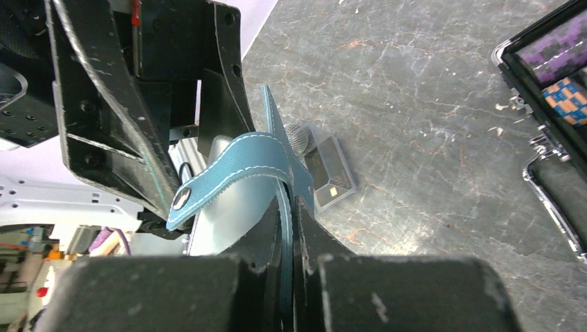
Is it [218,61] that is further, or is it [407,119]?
[407,119]

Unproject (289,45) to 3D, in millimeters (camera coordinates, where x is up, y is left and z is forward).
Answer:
(229, 4, 561)

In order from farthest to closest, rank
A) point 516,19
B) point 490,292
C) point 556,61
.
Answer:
point 516,19, point 556,61, point 490,292

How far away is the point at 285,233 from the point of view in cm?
9.6

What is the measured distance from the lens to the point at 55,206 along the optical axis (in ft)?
1.312

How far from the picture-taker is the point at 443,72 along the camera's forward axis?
0.344 meters

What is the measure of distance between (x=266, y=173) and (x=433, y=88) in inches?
12.44

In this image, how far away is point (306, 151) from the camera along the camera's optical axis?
0.453m

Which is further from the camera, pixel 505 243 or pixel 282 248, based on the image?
pixel 505 243

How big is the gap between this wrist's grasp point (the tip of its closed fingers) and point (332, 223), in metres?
0.265

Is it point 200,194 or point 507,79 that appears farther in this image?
point 507,79

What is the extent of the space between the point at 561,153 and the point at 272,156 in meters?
0.248

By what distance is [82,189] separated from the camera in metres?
0.432

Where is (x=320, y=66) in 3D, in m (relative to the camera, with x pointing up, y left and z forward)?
(0.164, -0.047, 0.488)

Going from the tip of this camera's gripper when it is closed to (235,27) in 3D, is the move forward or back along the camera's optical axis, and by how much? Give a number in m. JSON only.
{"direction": "forward", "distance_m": 0.041}

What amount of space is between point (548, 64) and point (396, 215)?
195mm

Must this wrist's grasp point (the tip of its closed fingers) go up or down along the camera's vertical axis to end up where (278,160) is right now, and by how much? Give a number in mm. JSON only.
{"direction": "up", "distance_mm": 19}

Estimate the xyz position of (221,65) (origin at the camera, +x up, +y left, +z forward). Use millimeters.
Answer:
(62, 43, 183)

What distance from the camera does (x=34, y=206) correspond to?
1.266ft

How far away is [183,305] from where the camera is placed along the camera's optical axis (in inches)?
1.18

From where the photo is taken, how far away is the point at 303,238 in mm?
89

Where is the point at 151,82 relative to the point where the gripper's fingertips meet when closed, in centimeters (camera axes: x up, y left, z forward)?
(6.8, 8.3, 2.8)

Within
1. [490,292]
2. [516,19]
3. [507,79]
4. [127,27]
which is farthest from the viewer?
[516,19]

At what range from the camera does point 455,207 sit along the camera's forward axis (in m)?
0.304

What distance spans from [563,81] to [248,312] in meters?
0.304

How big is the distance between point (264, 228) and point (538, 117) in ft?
0.866

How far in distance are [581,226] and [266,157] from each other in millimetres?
279
